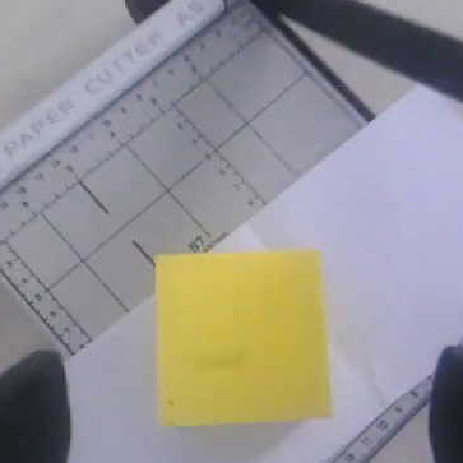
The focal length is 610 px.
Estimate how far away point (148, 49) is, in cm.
30.1
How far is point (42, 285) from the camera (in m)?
0.281
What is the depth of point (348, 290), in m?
0.287
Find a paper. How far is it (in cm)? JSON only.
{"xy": [422, 223], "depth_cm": 29.4}
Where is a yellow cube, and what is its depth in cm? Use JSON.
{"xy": [241, 315], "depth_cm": 22.0}
